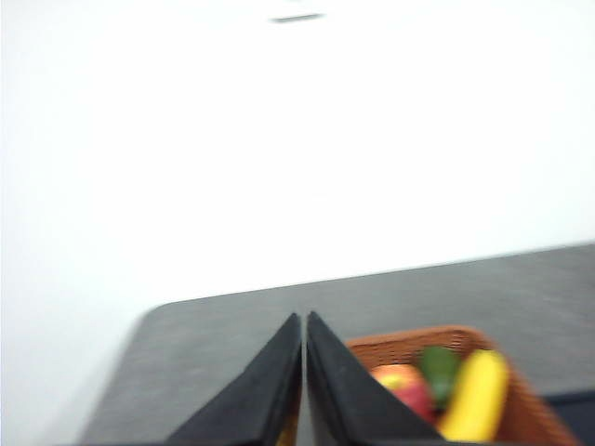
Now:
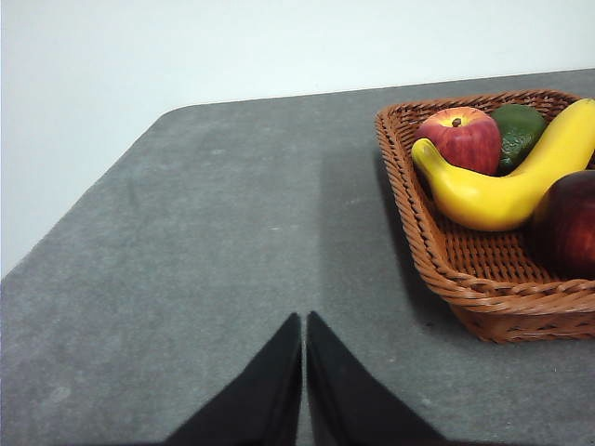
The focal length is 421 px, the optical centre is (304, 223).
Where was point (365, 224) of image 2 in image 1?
out of view
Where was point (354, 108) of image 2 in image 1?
[313, 306]
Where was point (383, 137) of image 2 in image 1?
hidden
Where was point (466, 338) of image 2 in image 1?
out of view
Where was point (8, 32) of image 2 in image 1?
out of view
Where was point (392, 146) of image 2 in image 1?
hidden
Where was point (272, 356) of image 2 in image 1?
on the gripper
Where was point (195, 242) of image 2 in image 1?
out of view
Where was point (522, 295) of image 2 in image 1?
out of view
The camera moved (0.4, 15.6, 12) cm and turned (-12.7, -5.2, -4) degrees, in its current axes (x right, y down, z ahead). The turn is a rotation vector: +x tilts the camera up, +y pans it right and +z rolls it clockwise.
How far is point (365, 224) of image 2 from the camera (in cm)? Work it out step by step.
Match in image 1: out of view, so can't triangulate
Depth ≈ 36.9 cm
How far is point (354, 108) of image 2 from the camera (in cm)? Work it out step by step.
Match in image 1: (313, 306)
Lens distortion: small
Corrected for the turn = (313, 306) rotated by (12.7, 5.2, 4) degrees = (348, 214)
Shift in y = 214 - 108 = 106 px
Pixels from centre = 214 - 223 = -9 px
Depth = (focal length × move down - pixels from centre × move ahead) / shift = (421 × 15.6 - (-9) × 12) / 106 = (6567.6 - (-108)) / 106 = 6675.6 / 106 = 63.0 cm
